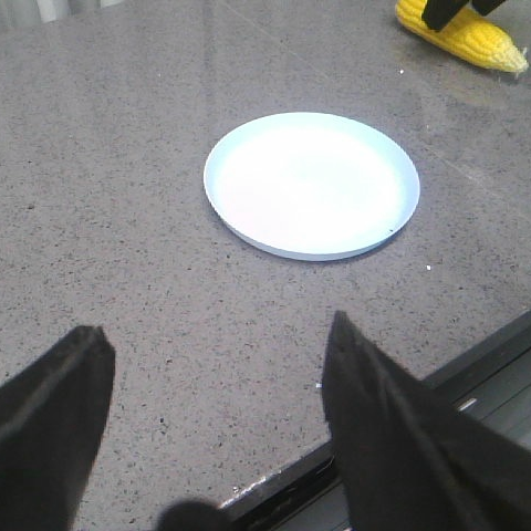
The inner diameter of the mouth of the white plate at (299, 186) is 17 centimeters.
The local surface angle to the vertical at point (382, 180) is 81°.
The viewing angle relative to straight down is 40°.
